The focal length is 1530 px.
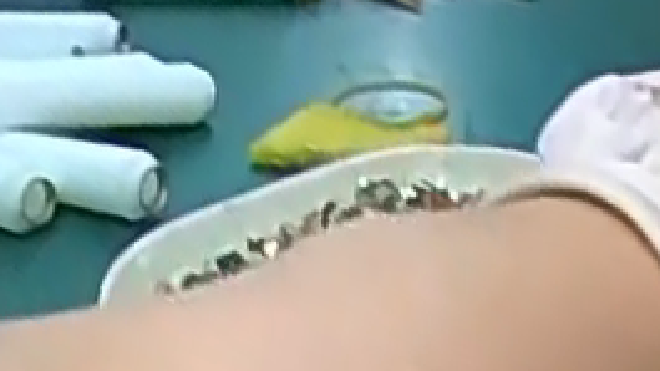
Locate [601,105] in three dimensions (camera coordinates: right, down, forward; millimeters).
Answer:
(45, -13, 254)

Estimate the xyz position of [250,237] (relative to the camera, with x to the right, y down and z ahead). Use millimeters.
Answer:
(-21, 14, 418)

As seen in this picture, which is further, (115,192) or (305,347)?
(115,192)

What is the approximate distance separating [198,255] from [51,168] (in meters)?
0.070

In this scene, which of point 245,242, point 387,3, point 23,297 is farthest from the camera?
point 387,3

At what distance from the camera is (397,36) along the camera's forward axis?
2.049ft

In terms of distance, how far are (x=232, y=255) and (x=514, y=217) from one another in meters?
0.194

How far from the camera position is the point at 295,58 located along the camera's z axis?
61.7cm

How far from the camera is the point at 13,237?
458 mm

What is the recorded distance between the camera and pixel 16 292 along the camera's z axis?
1.511ft

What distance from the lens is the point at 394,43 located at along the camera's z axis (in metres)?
0.623

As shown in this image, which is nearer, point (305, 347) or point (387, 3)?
point (305, 347)

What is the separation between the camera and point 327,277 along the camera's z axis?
0.200 m

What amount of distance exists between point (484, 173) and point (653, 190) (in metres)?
0.218

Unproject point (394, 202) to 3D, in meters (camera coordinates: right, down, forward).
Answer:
(0.018, 0.005, 0.423)

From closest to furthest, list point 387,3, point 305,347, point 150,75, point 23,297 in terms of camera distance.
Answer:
point 305,347, point 23,297, point 150,75, point 387,3

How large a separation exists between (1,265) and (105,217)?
0.033 m

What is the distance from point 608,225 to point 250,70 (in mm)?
410

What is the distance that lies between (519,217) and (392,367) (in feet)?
0.156

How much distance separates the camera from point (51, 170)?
0.454 m

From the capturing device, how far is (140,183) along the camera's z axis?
453 mm

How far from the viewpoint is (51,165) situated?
455mm

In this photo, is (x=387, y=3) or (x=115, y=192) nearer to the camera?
(x=115, y=192)
